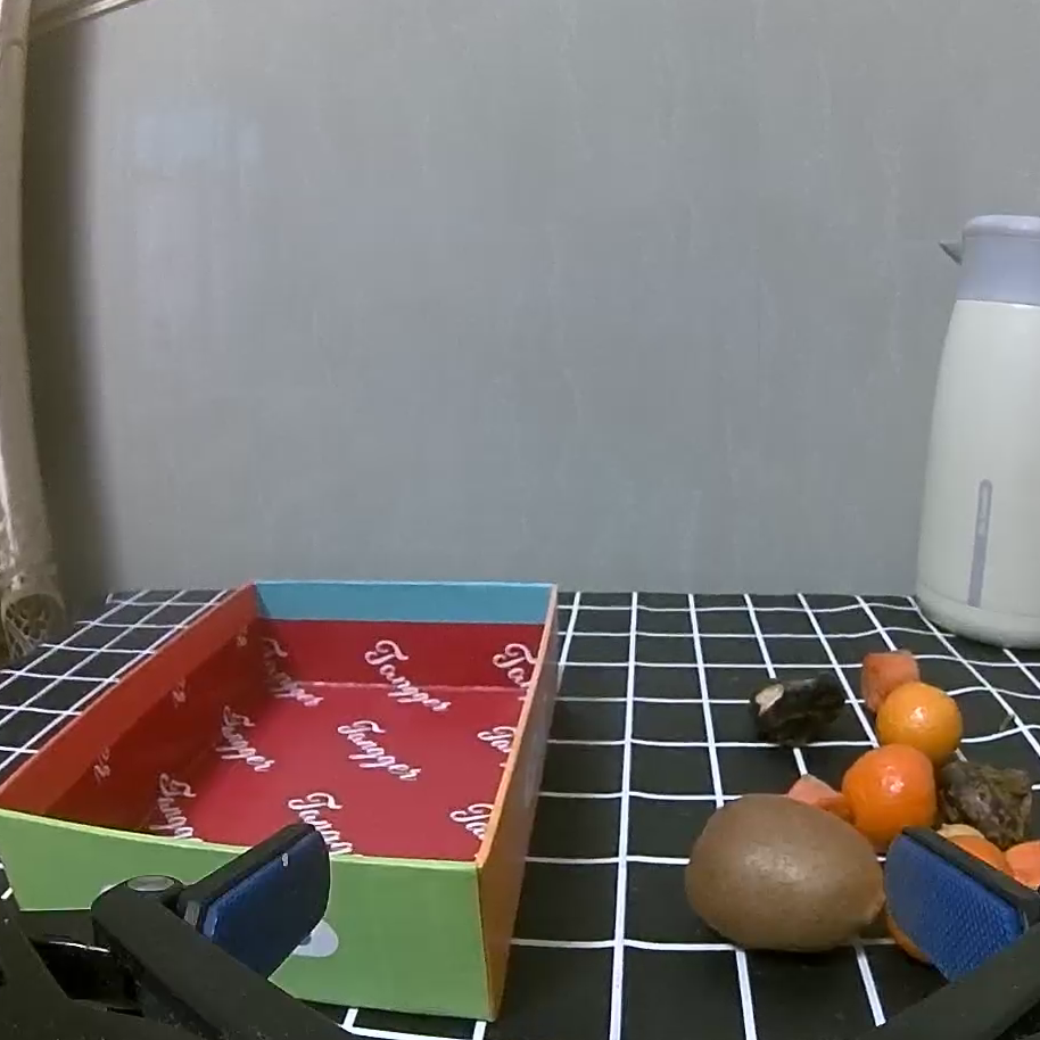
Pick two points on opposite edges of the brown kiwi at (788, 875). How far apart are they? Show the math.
Physical span ≈ 4.5 cm
Edges: (760, 949), (814, 808)
Span in pixels = √((814 − 760)² + (949 − 808)²) = 151 px
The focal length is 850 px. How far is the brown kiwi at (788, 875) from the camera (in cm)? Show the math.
Depth = focal length × physical span / span in pixels = 850 × 4.5 / 151 = 25.3 cm
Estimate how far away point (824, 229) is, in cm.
53.2
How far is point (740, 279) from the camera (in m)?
0.55
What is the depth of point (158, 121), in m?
0.53
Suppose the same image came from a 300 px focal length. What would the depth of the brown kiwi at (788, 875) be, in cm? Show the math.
Depth = focal length × physical span / span in pixels = 300 × 4.5 / 151 = 8.9 cm
